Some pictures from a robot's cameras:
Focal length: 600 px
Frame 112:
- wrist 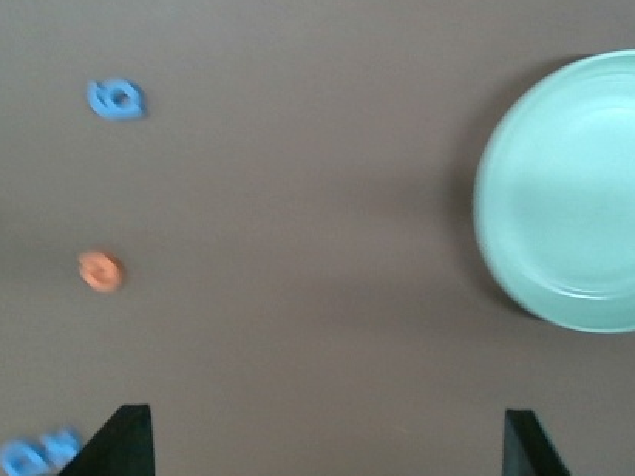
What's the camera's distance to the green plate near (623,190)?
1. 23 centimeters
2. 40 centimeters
2
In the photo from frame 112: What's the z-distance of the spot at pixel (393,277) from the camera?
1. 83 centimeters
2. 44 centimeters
2
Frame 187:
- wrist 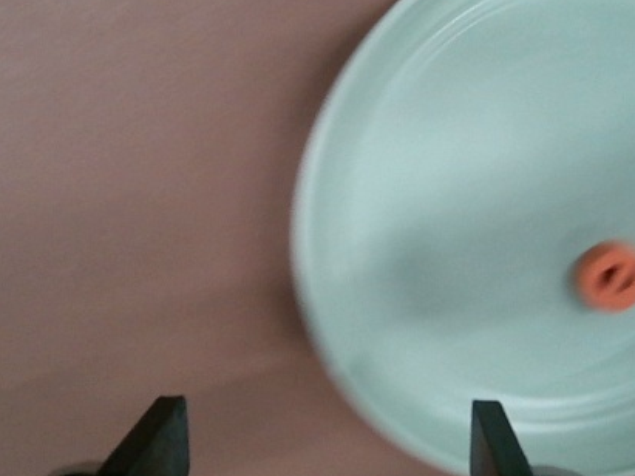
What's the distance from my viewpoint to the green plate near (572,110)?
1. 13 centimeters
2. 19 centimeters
2
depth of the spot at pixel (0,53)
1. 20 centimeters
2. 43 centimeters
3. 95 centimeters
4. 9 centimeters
1
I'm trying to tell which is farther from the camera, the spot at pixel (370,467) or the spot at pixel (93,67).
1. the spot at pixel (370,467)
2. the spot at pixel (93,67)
1
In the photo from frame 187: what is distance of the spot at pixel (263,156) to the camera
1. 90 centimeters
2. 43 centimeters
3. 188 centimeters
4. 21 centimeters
4
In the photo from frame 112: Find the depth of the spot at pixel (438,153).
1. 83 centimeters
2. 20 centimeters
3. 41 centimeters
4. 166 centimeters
3
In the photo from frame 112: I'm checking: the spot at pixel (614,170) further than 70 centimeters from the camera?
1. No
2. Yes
1
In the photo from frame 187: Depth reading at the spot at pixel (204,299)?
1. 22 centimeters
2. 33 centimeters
1
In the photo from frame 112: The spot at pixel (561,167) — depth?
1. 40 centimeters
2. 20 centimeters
1
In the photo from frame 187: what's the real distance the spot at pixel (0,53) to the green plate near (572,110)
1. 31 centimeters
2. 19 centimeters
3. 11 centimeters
2
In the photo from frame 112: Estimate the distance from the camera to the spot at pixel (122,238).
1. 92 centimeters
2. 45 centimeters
2
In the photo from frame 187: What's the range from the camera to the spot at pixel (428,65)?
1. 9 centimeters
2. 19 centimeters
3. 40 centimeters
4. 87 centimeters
2
